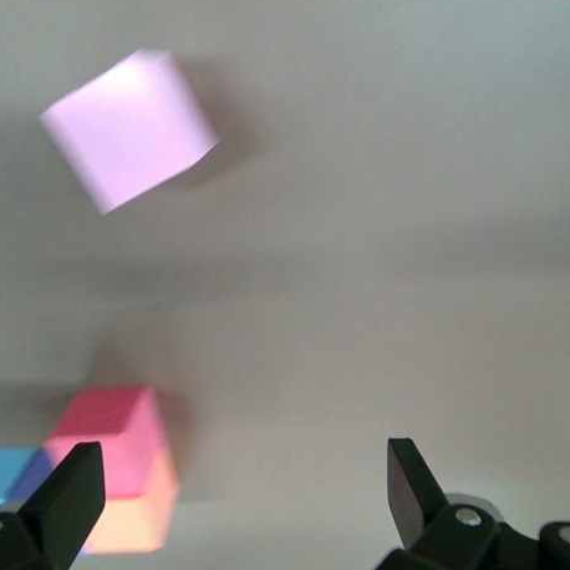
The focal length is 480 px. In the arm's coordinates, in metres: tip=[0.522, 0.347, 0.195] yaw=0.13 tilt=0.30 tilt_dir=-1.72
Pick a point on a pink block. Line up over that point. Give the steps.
Pink block: pixel (132, 128)
Going straight down, the gripper lands at: (283, 249)
Gap right in the image ≈ -0.077 m
Gap up in the image ≈ 0.090 m
Image right, in the arm's axes = (cos(yaw), sin(yaw)) = (cos(0.13), sin(0.13)) = (0.992, 0.130)
Image up, in the arm's axes = (-sin(yaw), cos(yaw)) = (-0.130, 0.992)
Move = gap right × image right + gap up × image up = -0.077 × (0.992, 0.130) + 0.090 × (-0.130, 0.992) = (-0.088, 0.079) m
Target = tip + move = (0.522, 0.347) + (-0.088, 0.079) = (0.434, 0.426) m
Length of the move = √((-0.088)² + 0.079²) = 0.118 m
Lined up before the move (within 0.02 m)? 0.118 ≥ 0.02, so no
